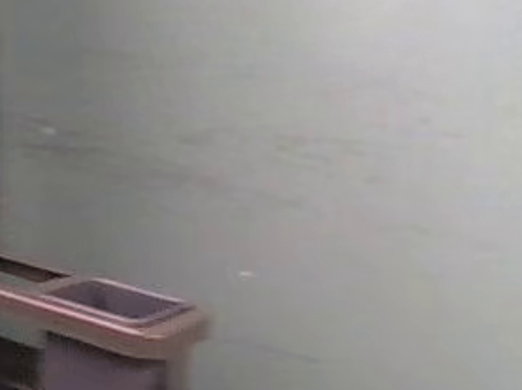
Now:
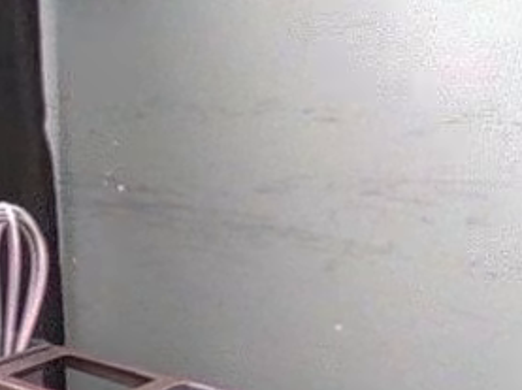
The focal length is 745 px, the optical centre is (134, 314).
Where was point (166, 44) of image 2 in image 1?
out of view
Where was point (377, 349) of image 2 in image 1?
[280, 295]
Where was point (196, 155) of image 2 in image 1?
[123, 103]
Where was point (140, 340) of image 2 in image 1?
hidden
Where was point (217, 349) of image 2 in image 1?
hidden
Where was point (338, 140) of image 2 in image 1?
[256, 96]
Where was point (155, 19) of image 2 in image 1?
out of view
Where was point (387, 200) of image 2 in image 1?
[296, 156]
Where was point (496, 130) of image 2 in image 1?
[396, 96]
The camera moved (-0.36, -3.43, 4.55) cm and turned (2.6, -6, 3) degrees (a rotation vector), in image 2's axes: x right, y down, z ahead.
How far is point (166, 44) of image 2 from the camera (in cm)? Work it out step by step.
In image 1: out of view, so can't triangulate
Depth by eye ≈ 91.1 cm
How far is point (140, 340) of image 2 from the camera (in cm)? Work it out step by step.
In image 1: hidden, so can't triangulate
Depth by eye ≈ 104.3 cm
